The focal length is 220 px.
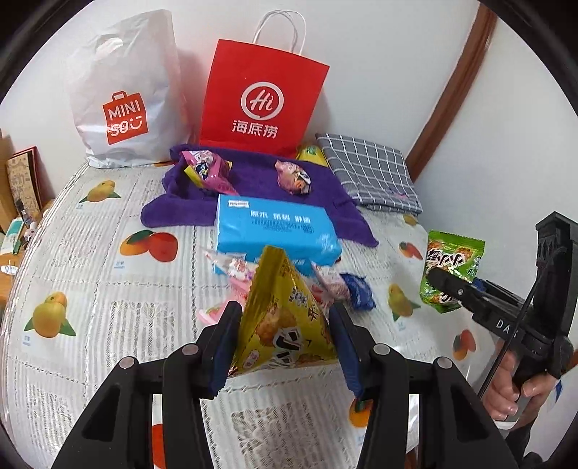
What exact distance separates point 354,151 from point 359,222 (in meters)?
0.29

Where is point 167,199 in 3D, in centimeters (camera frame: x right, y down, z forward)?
(-15.9, -6.9, 26.5)

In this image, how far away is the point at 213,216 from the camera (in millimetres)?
299

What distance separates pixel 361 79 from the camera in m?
0.43

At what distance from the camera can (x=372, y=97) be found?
48.4 cm

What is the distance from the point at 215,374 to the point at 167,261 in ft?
0.72

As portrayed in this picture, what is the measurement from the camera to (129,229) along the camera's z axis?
25.4 centimetres

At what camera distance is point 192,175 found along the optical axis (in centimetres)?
29.6

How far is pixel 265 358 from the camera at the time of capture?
8.9 cm

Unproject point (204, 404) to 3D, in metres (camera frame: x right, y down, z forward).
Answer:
(-0.073, 0.138, 0.155)

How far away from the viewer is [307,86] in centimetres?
35.5

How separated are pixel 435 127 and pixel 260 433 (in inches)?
34.63

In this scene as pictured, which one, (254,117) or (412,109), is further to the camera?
(412,109)

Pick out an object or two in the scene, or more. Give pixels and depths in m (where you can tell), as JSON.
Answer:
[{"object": "fruit-print tablecloth", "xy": [90, 260]}, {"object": "yellow triangular snack pack", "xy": [284, 320], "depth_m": 0.085}, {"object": "purple towel", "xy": [252, 184], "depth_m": 0.412}, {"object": "blue tissue pack", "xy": [274, 227], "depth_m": 0.257}]

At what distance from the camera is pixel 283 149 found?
459 millimetres

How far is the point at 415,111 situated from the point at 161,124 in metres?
0.72

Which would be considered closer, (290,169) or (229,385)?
(229,385)

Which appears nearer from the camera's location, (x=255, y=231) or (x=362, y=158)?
(x=255, y=231)
